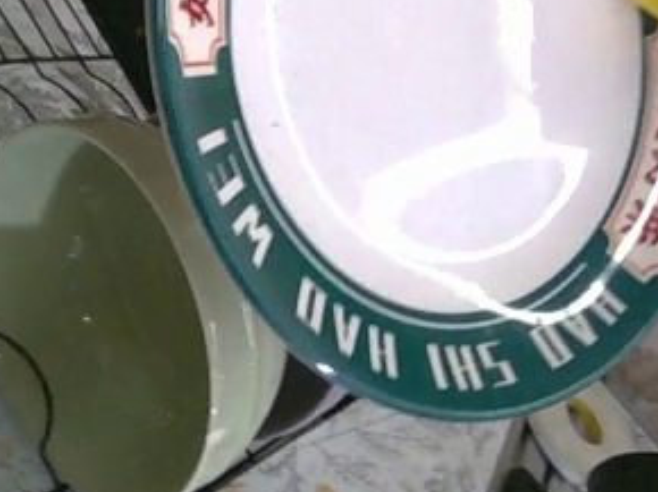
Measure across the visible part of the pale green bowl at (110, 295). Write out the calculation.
Real span: about 15.2 cm
Edge pixels: (11, 141), (206, 481)
Apparent span = sqrt((206 - 11)^2 + (481 - 141)^2) = 392 px
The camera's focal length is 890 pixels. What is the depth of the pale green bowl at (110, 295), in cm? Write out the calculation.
Distance from the camera = focal length * real span / apparent span = 890 * 15.2 / 392 = 34.5 cm
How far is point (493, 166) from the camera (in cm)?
25.7
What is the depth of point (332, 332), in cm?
20.5
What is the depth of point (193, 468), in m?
0.30
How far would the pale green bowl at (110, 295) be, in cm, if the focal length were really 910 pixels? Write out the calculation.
Distance from the camera = focal length * real span / apparent span = 910 * 15.2 / 392 = 35.3 cm
